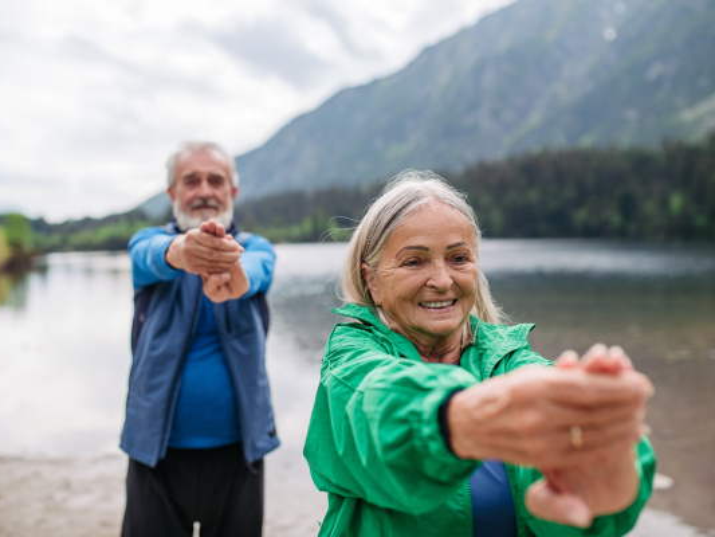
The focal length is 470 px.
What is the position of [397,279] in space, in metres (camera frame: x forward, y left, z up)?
(2.00, -0.17, -0.05)

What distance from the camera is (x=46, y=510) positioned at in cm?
625

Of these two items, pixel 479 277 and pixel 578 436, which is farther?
pixel 479 277

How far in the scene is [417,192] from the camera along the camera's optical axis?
6.61 ft

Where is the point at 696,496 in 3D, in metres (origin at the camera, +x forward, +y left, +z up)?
(6.50, -4.74, -3.17)

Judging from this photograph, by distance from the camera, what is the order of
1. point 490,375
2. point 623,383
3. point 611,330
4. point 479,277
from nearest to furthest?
1. point 623,383
2. point 490,375
3. point 479,277
4. point 611,330

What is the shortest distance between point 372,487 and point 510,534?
670 mm

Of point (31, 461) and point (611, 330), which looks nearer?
point (31, 461)

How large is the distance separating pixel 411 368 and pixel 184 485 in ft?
9.05

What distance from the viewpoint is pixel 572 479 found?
1.01m

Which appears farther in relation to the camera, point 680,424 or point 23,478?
point 680,424

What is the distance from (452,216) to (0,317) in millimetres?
32415

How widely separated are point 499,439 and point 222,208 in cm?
329

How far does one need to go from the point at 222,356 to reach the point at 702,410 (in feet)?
36.3

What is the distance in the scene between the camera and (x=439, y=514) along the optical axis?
1.65 m

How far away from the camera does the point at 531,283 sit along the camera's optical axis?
3426 cm

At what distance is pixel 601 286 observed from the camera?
31.6m

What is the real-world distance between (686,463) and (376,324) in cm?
818

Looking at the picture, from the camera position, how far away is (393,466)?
3.89ft

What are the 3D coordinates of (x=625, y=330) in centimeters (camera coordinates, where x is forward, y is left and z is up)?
(1873, -1075, -250)

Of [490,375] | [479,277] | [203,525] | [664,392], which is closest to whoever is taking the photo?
[490,375]

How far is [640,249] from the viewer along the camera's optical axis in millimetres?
65121

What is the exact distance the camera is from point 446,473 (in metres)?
1.13
